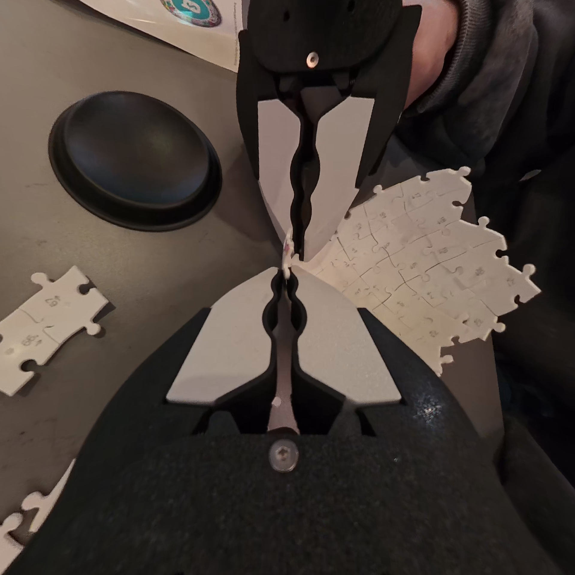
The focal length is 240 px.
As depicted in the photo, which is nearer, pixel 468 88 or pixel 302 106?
pixel 302 106

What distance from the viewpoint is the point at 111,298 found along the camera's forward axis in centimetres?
13.1

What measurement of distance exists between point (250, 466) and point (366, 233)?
0.149 meters

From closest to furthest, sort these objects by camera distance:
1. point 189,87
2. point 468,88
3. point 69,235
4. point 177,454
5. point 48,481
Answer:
point 177,454
point 48,481
point 69,235
point 189,87
point 468,88

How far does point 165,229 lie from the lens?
14.7 centimetres

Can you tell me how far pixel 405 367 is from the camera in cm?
7.1

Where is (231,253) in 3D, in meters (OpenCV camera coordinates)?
(-0.038, -0.023, 0.164)

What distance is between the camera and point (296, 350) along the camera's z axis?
7.7 cm

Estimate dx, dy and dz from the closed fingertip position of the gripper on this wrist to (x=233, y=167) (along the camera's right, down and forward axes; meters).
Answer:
(-0.038, -0.078, 0.034)

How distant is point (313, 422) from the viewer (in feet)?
0.518

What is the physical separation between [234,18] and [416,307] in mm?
276

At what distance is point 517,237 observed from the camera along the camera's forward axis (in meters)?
0.336

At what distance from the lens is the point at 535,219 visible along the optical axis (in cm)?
32.3

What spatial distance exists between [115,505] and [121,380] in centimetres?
10.1

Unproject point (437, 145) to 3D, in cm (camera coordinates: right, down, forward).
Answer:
(16.3, -15.4, 26.2)

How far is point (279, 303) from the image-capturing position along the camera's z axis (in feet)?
0.566

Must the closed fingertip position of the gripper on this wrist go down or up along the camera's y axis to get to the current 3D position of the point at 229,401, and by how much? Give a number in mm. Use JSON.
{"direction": "down", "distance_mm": 40}

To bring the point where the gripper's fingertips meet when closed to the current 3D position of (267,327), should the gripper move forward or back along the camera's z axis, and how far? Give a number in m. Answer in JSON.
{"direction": "back", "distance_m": 0.048}

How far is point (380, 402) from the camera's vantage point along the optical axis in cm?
6.3

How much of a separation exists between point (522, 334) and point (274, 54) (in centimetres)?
40.1

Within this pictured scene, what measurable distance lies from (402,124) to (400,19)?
188mm

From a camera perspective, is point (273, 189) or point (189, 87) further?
point (189, 87)

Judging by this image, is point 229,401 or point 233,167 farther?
point 233,167

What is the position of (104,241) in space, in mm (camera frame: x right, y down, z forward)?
(-102, -25, 134)

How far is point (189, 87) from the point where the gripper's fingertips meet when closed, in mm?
155

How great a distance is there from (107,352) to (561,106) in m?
0.483

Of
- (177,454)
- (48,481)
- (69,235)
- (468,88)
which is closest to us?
(177,454)
